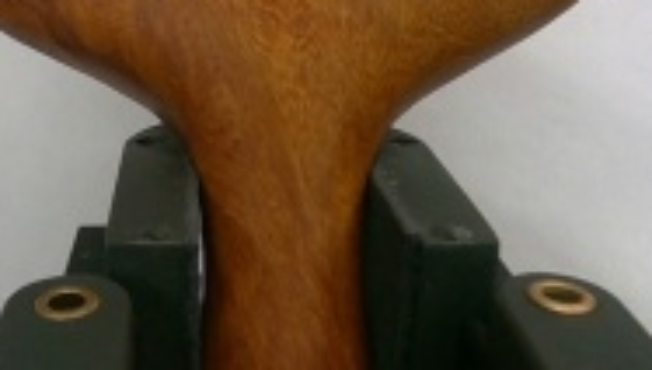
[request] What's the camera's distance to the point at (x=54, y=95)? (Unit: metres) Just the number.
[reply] 0.168
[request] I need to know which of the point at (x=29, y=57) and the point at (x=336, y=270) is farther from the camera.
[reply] point at (x=29, y=57)
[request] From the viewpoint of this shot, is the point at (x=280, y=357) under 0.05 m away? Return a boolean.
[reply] false
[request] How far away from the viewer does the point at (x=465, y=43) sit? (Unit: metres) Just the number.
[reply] 0.100
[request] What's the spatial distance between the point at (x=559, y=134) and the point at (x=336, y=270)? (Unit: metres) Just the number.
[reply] 0.107
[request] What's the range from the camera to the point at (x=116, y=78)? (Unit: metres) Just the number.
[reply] 0.095
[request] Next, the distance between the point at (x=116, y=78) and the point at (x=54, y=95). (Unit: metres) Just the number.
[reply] 0.082
